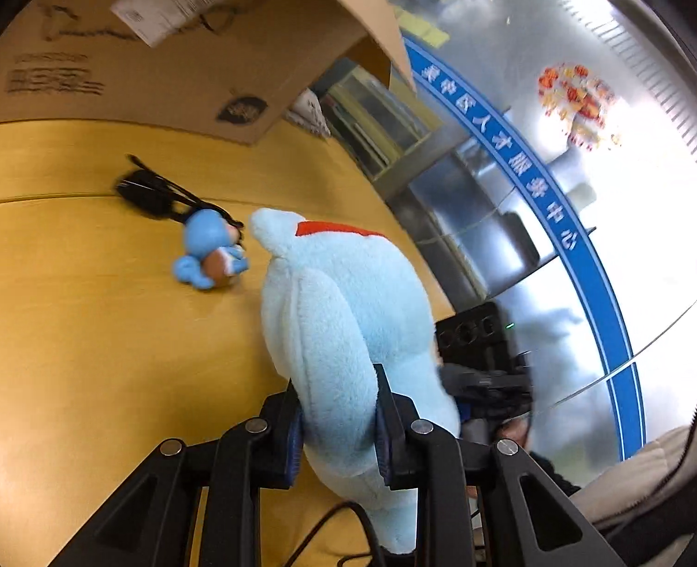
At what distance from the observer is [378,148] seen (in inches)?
32.72

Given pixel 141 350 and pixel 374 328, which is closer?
pixel 374 328

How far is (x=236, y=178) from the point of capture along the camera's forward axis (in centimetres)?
34.6

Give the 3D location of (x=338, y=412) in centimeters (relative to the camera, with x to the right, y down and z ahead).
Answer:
(-0.3, 4.3, 8.8)

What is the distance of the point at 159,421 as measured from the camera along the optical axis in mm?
139

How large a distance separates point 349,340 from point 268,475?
0.051 m

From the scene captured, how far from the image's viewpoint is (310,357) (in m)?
0.090

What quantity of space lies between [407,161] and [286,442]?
85.7 centimetres

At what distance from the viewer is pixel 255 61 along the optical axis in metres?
0.260

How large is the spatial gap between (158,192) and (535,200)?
30.90 inches

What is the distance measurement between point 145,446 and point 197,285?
0.437 ft

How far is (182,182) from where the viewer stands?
266mm

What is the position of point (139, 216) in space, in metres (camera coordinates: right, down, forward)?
(-0.190, -0.063, 0.203)

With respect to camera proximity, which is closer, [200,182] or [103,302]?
[103,302]

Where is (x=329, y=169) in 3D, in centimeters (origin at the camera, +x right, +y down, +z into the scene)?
(-4.2, -26.7, 62.9)

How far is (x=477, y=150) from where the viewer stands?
679 mm

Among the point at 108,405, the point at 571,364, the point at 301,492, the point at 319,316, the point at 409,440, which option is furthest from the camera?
the point at 571,364

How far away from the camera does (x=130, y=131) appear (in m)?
0.228

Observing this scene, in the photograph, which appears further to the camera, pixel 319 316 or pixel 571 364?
pixel 571 364

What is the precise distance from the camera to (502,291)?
0.728 meters

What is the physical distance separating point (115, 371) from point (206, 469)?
0.136 metres

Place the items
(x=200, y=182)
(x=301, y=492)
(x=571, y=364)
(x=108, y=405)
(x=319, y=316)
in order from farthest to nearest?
(x=571, y=364) → (x=200, y=182) → (x=301, y=492) → (x=108, y=405) → (x=319, y=316)

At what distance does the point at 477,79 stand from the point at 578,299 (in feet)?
2.303
